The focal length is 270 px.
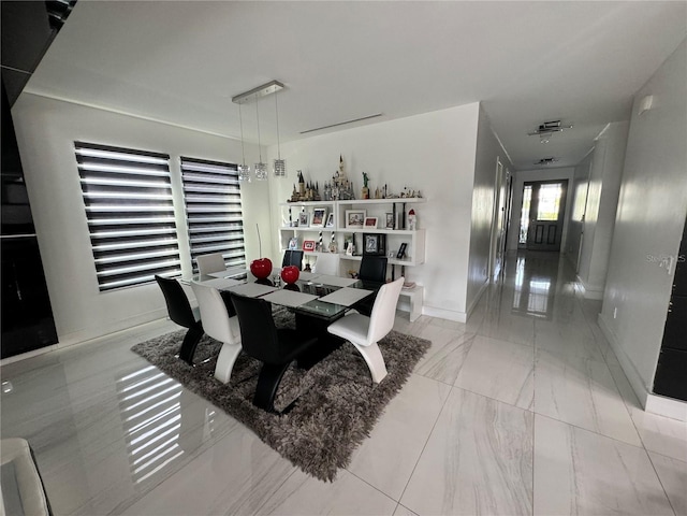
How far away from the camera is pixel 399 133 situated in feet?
11.7

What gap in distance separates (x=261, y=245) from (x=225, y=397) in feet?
10.8

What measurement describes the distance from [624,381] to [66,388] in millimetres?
4703

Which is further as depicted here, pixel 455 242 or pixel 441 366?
pixel 455 242

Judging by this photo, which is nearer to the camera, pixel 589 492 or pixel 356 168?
pixel 589 492

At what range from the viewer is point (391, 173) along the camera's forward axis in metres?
3.72

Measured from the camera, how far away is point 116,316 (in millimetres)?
3395

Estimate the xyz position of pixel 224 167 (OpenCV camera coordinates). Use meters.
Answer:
(-1.94, -1.48, 4.45)

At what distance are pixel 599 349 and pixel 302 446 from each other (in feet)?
9.99

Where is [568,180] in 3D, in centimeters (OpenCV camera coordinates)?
(628, -217, 761)

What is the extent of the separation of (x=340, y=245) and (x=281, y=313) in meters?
1.38

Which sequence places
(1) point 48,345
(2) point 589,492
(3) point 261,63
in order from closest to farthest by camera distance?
(2) point 589,492 → (3) point 261,63 → (1) point 48,345

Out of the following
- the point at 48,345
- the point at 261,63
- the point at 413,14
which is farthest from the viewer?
the point at 48,345

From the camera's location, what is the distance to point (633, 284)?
240 cm

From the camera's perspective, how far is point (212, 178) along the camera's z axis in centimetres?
427

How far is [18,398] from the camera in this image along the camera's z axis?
222cm

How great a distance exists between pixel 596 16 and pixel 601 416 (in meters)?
2.62

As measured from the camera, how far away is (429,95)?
2.83m

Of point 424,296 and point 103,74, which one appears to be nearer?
point 103,74

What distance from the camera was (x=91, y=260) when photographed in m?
3.18

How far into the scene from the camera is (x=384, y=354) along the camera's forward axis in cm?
266

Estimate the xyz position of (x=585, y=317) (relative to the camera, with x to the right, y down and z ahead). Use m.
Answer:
(3.15, 0.77, 3.54)

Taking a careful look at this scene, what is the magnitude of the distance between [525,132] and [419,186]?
2.17m
